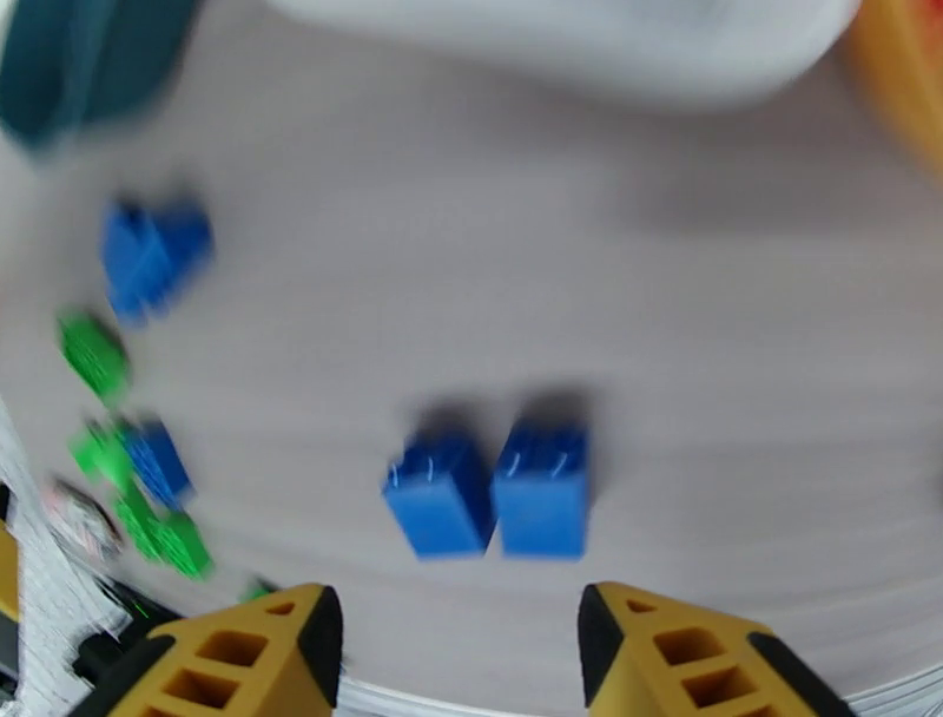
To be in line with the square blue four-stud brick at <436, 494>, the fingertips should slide 0.5 in to the left.
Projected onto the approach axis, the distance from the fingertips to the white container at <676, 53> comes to 3.8 in.
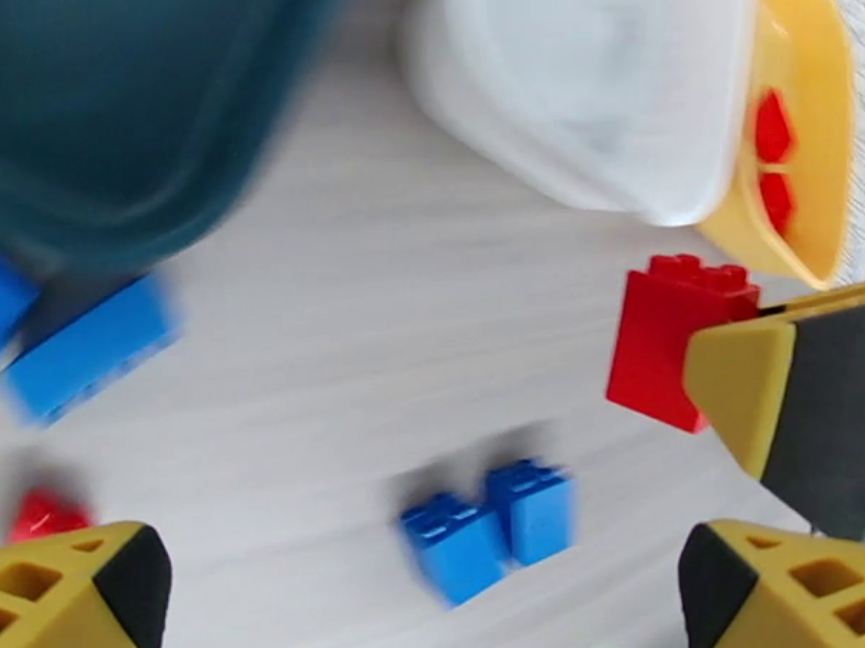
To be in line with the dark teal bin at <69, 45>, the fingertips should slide 5.0 in to the left.
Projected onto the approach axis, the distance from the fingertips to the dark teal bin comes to 5.8 in.
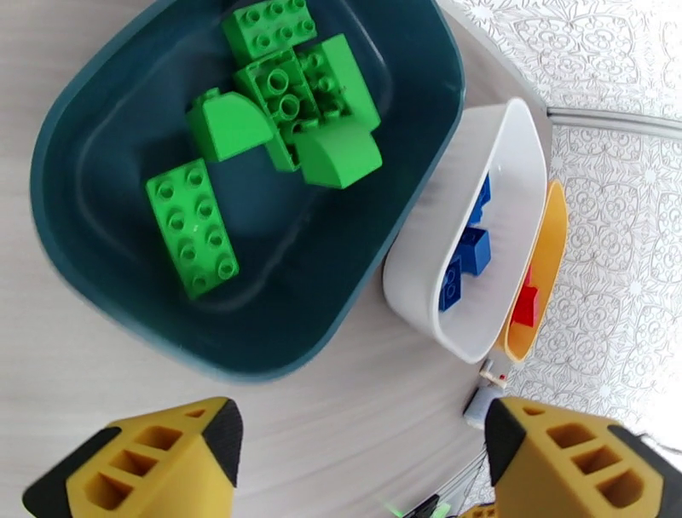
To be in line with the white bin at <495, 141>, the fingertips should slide 4.7 in to the right.
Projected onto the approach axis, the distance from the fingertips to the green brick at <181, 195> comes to 3.6 in.
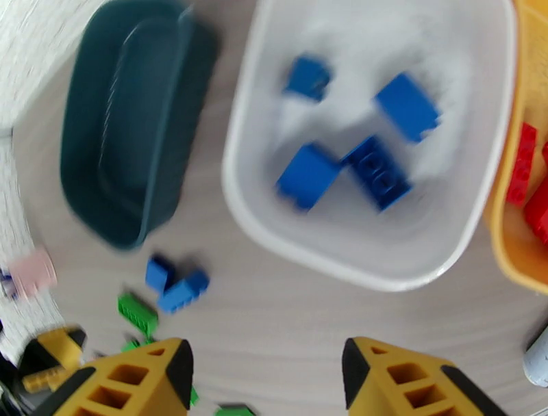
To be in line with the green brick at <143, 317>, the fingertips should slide 6.8 in to the left.
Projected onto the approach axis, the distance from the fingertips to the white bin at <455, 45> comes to 5.5 in.
